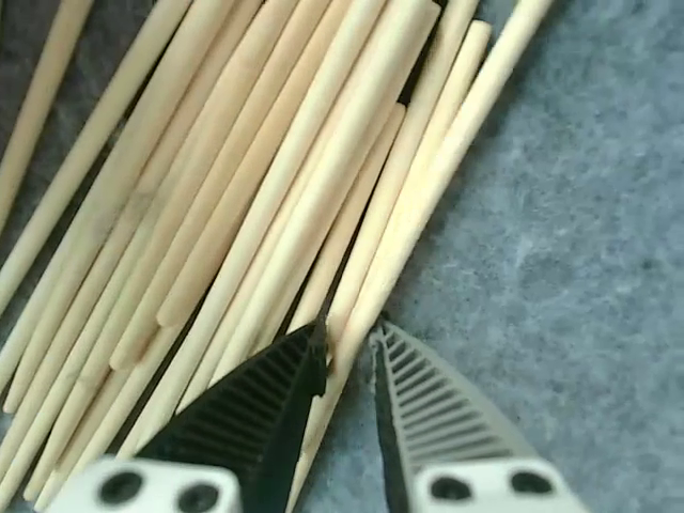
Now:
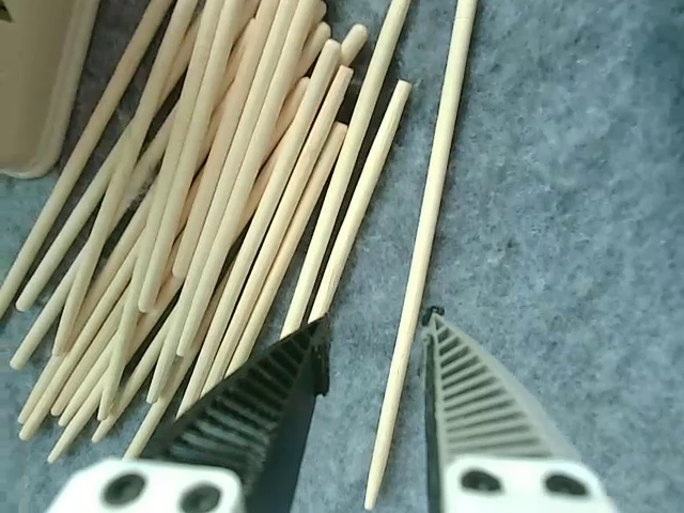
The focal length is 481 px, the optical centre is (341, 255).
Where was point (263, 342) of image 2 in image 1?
hidden
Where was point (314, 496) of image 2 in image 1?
out of view
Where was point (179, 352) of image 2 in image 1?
hidden
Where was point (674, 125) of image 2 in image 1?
out of view
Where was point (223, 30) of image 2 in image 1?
out of view
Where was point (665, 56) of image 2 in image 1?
out of view
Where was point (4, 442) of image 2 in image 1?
out of view
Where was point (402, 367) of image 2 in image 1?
hidden
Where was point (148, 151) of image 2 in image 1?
[103, 164]
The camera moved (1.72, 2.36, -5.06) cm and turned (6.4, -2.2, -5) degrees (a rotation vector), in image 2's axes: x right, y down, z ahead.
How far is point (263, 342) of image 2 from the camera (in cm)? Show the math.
Same point in image 1: hidden, so can't triangulate
Depth ~ 18.1 cm
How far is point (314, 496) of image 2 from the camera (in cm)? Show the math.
Same point in image 1: out of view, so can't triangulate
Depth ~ 19.0 cm
